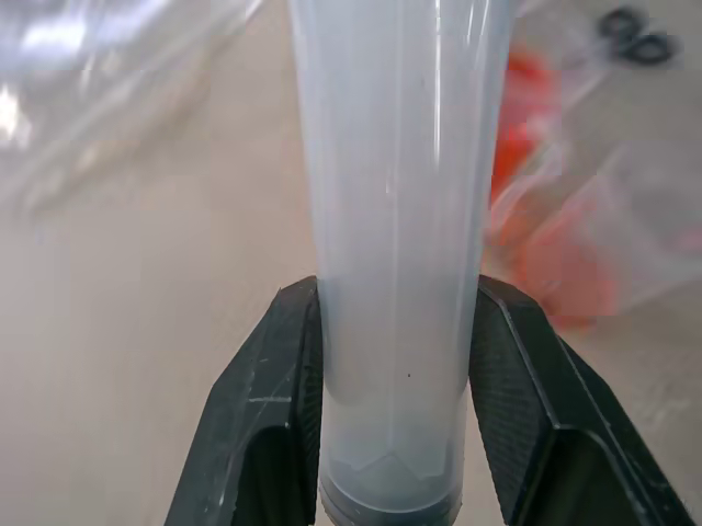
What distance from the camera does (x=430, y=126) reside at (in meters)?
0.07

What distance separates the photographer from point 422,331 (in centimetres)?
7.9

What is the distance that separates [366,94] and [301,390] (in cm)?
4.7

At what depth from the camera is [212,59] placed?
254 millimetres

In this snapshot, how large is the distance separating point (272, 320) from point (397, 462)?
0.128 ft

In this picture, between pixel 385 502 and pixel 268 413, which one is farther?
pixel 385 502

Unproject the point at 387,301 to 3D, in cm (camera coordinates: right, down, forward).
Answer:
(0.7, 0.7, 7.8)

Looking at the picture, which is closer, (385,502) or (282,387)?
(282,387)

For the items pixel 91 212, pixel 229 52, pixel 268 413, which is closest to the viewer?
pixel 268 413

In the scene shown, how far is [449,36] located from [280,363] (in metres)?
0.06

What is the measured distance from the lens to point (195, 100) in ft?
0.79

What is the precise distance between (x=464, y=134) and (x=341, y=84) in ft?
0.07

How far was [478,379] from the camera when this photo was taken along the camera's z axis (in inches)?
3.30

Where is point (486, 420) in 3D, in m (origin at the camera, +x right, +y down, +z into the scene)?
(0.024, 0.028, 0.078)

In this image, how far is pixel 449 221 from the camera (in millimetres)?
75

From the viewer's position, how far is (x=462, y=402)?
89mm

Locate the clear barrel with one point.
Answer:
(400, 218)

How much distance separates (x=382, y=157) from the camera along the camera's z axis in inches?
2.84
